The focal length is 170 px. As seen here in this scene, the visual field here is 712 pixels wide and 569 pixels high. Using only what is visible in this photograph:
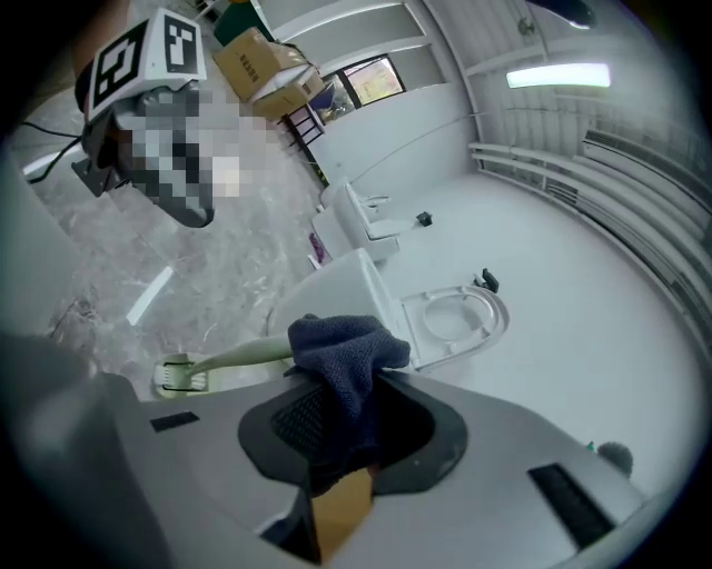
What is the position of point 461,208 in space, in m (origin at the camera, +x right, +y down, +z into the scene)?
(1.241, -0.934, 1.729)

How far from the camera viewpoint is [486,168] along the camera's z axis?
6.874ft

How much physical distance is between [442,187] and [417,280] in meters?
1.99

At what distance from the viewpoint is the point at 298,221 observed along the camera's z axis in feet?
3.80

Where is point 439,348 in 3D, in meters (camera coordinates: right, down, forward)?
(0.347, 0.264, 0.646)

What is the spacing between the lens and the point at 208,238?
443 millimetres

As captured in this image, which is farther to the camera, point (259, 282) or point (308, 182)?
point (308, 182)

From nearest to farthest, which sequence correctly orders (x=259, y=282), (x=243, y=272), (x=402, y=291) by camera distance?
1. (x=243, y=272)
2. (x=259, y=282)
3. (x=402, y=291)

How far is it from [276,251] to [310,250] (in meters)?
0.41

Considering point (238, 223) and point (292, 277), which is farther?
point (292, 277)

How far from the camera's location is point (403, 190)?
2.52 m

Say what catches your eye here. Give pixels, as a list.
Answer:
- cloth (339, 353)
- handle (240, 358)

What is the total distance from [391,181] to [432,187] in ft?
2.32

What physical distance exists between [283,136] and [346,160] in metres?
1.05

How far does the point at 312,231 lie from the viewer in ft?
4.39

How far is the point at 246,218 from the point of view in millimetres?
651

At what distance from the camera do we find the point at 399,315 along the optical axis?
2.662ft

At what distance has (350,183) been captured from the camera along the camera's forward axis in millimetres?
2445
